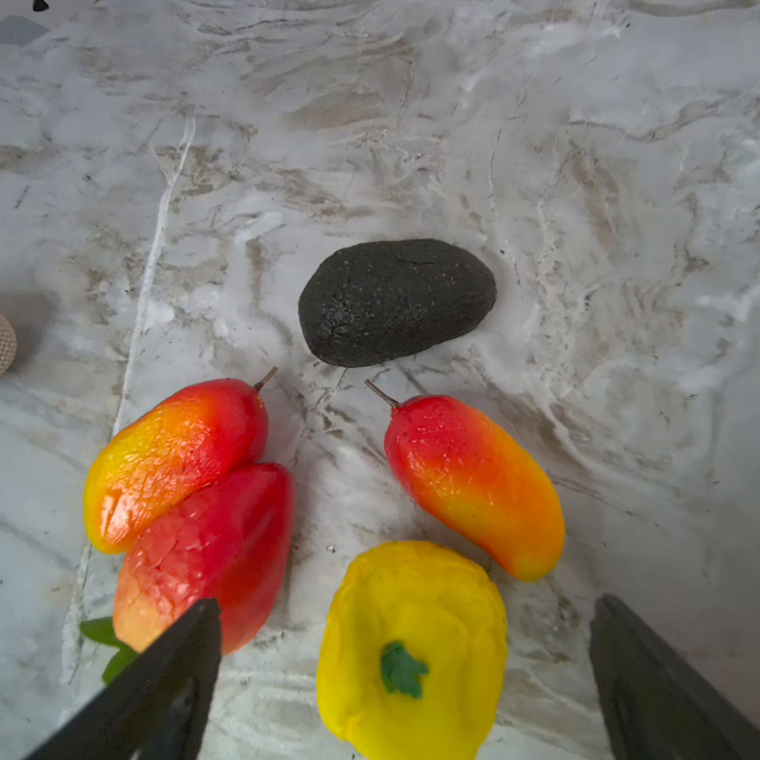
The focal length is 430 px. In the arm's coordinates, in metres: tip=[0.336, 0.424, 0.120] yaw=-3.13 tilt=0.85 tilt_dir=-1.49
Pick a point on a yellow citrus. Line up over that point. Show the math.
Yellow citrus: pixel (411, 648)
Going straight down, the gripper lands at: (414, 601)
Offset right in the picture ≈ -0.001 m
Offset up in the picture ≈ -0.011 m
Picture right, in the arm's axes = (cos(yaw), sin(yaw)) = (cos(-3.13), sin(-3.13)) = (-1.000, -0.012)
Picture up, in the arm's axes = (-sin(yaw), cos(yaw)) = (0.012, -1.000)
Move = offset right × picture right + offset up × picture up = -0.001 × (-1.000, -0.012) + (-0.011) × (0.012, -1.000) = (0.001, 0.011) m
Target = tip + move = (0.336, 0.424) + (0.001, 0.011) = (0.337, 0.435) m
Length of the move = √(0.001² + 0.011²) = 0.011 m
Lined up before the move (within 0.02 m)? 0.011 < 0.02, so yes
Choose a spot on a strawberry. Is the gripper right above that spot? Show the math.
Strawberry: pixel (209, 553)
Going straight down, the gripper lands at: (414, 601)
Offset right in the picture ≈ -0.072 m
Offset up in the picture ≈ 0.014 m
Picture right, in the arm's axes = (cos(yaw), sin(yaw)) = (cos(-3.13), sin(-3.13)) = (-1.000, -0.012)
Picture up, in the arm's axes = (-sin(yaw), cos(yaw)) = (0.012, -1.000)
Move = offset right × picture right + offset up × picture up = -0.072 × (-1.000, -0.012) + 0.014 × (0.012, -1.000) = (0.072, -0.013) m
Target = tip + move = (0.336, 0.424) + (0.072, -0.013) = (0.408, 0.411) m
Length of the move = √(0.072² + (-0.013)²) = 0.073 m
Lined up (within 0.02 m)? 0.073 ≥ 0.02, so no
